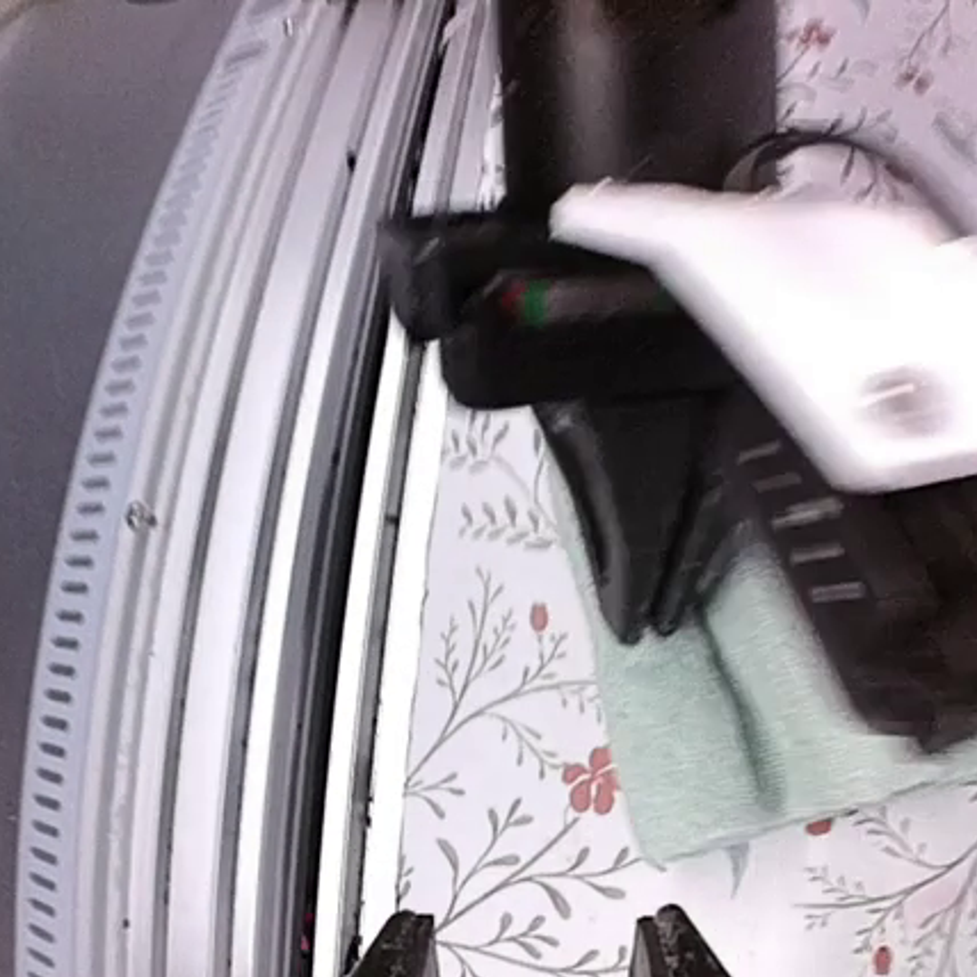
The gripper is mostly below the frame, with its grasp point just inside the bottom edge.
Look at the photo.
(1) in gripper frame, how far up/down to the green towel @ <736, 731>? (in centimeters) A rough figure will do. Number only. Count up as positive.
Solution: -4
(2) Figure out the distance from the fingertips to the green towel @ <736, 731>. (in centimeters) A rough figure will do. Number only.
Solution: 11
